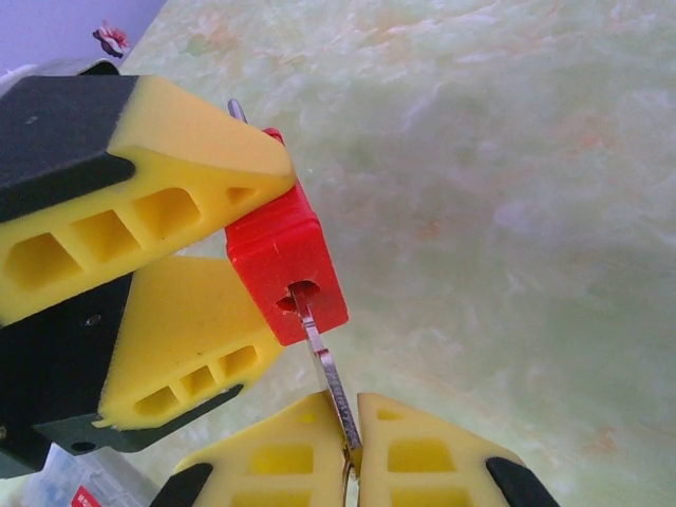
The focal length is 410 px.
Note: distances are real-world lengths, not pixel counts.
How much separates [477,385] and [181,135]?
0.540 feet

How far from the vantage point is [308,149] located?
291mm

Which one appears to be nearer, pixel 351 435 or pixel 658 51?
pixel 351 435

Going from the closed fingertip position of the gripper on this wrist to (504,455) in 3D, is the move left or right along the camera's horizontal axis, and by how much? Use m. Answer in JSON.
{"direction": "right", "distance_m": 0.024}

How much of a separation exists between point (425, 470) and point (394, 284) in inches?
6.02

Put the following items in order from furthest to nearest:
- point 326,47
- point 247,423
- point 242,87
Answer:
point 242,87
point 326,47
point 247,423

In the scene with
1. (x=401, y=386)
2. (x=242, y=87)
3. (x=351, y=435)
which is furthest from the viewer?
(x=242, y=87)

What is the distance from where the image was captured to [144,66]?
45.1 centimetres

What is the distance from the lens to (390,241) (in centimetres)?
23.5

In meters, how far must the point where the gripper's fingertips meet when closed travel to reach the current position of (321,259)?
0.036

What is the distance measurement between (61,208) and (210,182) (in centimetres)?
2.5

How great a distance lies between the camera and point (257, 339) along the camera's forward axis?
0.373 ft

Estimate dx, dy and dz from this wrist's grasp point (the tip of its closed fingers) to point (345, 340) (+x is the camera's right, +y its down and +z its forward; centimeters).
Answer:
(0.1, 1.0, 13.0)

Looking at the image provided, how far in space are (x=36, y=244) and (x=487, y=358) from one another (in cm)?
17.6

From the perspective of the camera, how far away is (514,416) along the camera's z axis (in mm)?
176

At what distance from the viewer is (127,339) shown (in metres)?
0.113

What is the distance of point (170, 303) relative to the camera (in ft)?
0.398

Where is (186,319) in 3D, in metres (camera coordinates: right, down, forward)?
(-0.044, 0.018, 0.116)

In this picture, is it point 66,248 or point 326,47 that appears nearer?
point 66,248

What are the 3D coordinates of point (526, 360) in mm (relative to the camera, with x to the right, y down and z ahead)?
(83, 47, 183)

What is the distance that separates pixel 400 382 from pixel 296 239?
139 mm

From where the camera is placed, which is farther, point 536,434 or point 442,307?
point 442,307

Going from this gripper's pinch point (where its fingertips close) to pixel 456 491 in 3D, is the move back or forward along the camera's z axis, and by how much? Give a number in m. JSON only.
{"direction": "back", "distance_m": 0.035}

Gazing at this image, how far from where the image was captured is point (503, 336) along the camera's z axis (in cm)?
19.0

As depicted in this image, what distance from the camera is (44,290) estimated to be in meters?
0.075

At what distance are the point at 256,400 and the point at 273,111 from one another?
217 mm

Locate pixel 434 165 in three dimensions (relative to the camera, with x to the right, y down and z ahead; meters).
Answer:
(0.055, -0.052, 0.242)
